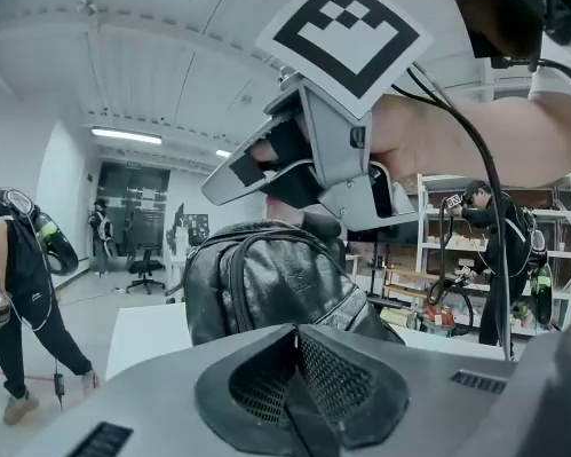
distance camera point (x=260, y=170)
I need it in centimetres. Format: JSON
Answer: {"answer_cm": 11.9}
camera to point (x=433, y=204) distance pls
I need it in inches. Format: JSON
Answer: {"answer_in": 82.9}
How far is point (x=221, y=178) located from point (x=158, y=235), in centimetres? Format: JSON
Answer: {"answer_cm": 487.9}
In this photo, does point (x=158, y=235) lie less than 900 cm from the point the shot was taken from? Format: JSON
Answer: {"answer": true}
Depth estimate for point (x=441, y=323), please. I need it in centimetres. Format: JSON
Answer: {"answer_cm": 95.3}
